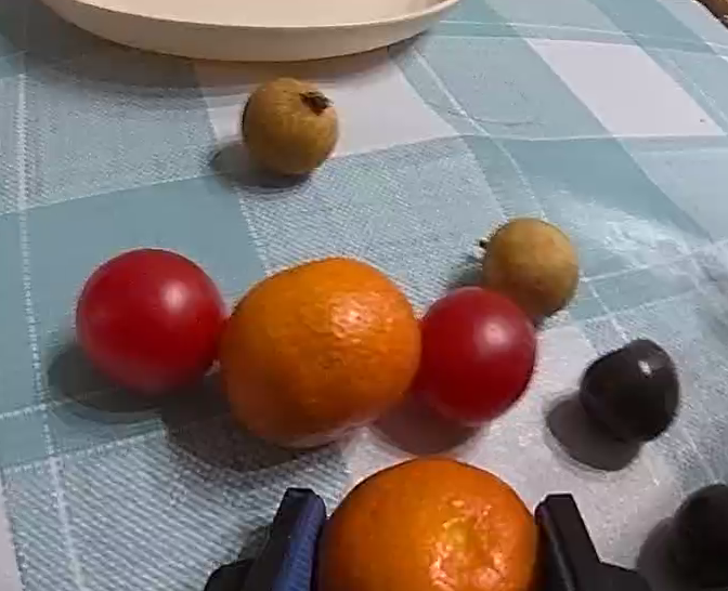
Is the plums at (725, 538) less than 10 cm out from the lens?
No
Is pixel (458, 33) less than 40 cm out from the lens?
Yes
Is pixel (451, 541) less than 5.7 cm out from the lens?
No
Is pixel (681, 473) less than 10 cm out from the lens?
No
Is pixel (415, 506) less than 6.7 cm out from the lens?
No
